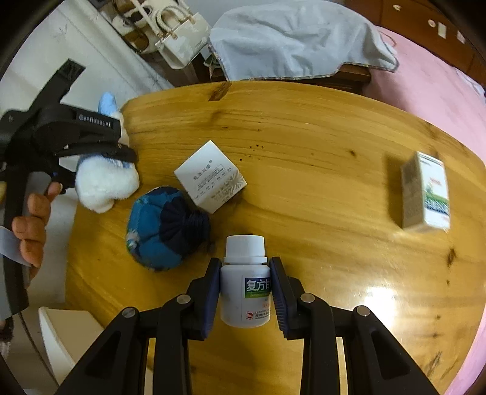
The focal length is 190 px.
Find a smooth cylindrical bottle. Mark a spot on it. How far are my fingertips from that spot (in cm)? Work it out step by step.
Where the fingertips would meet: at (243, 256), depth: about 12.9 cm
Smooth cylindrical bottle: at (245, 273), depth: about 9.0 cm
Forward = object depth - fingertip depth = 9.0 - 12.9 = -3.9 cm
Right of the fingertips: about 0.1 cm
Down from the fingertips: about -0.2 cm
Straight-line distance = sqrt(forward^2 + right^2 + down^2) = sqrt((-3.9)^2 + 0.1^2 + (-0.2)^2) = 3.9 cm
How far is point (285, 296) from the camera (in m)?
0.07
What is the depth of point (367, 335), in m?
0.04
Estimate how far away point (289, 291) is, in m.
0.08
